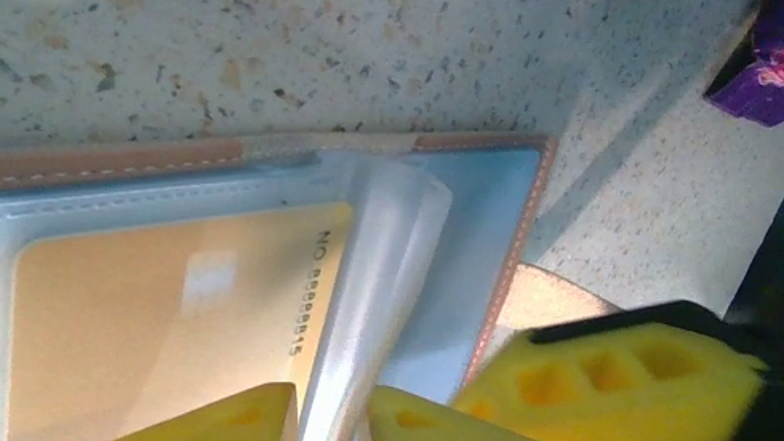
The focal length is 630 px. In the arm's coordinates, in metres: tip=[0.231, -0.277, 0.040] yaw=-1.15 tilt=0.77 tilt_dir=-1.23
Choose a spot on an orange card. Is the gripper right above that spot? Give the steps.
Orange card: pixel (152, 336)
Going straight down, the gripper lands at: (247, 349)
Gap right in the image: about -0.016 m
Gap up in the image: about 0.014 m
Image right, in the arm's axes = (cos(yaw), sin(yaw)) = (cos(-1.15), sin(-1.15)) = (0.408, -0.913)
Image up, in the arm's axes = (-sin(yaw), cos(yaw)) = (0.913, 0.408)
Move = gap right * image right + gap up * image up = -0.016 * (0.408, -0.913) + 0.014 * (0.913, 0.408) = (0.006, 0.020) m
Goal = tip + move = (0.231, -0.277) + (0.006, 0.020) = (0.237, -0.257) m
Length of the move = sqrt(0.006^2 + 0.020^2) = 0.021 m
Lined up (within 0.02 m)? 0.021 >= 0.02, so no
